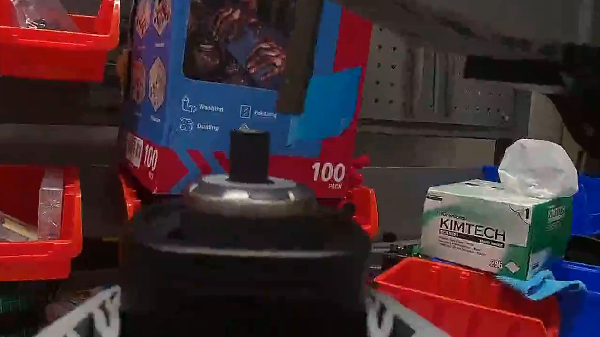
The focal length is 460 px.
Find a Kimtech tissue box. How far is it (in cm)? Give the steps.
Position in the image: (481, 224)
Endpoints: (423, 214), (567, 242)
Span in pixels = sqrt((567 - 423)^2 + (242 - 214)^2) = 147 px
Physical span ≈ 15.7 cm
Distance = focal length * physical span / span in pixels = 460 * 15.7 / 147 = 49.1 cm
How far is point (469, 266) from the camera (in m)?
0.466
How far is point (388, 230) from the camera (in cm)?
70.4
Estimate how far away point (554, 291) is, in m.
0.396
